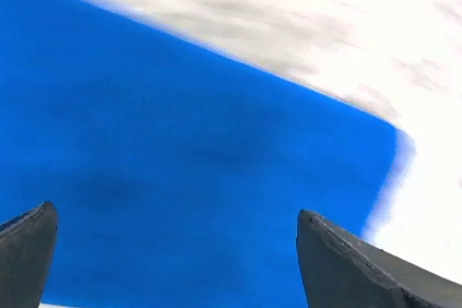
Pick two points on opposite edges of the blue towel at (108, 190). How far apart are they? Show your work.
Actual size: about 16.5 cm
Opposite edges: (71, 305), (160, 31)
Apparent size = sqrt((160 - 71)^2 + (305 - 31)^2) = 288 px
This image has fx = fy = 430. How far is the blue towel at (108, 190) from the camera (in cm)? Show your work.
Depth = focal length * actual size / apparent size = 430 * 16.5 / 288 = 24.6 cm
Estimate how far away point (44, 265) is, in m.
0.14
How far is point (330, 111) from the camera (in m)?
0.28
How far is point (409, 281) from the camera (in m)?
0.08
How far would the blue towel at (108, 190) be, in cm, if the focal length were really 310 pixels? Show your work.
Depth = focal length * actual size / apparent size = 310 * 16.5 / 288 = 17.8 cm
